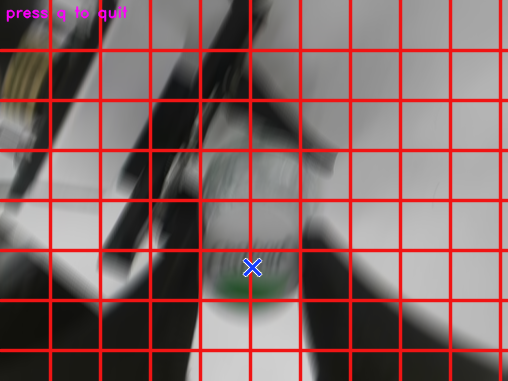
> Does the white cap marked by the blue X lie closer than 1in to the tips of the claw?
yes
